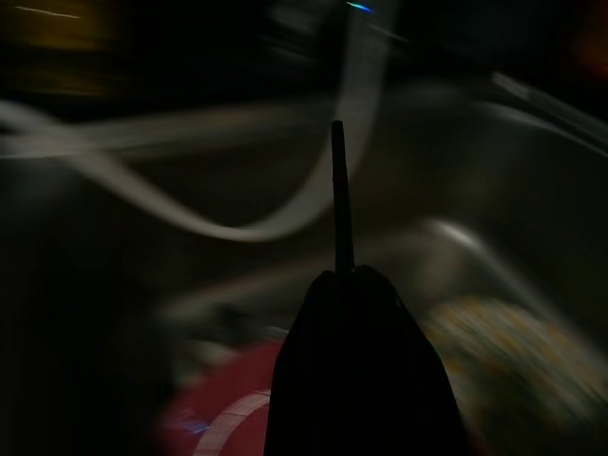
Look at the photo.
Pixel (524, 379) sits 40.0 centimeters from the camera.
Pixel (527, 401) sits 38.5 centimeters from the camera.
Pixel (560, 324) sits 44.0 centimeters from the camera.
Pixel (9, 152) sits 26.1 centimeters from the camera.
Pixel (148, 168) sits 30.7 centimeters from the camera.
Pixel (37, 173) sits 26.2 centimeters from the camera.
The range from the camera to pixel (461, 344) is 42.3 centimeters.
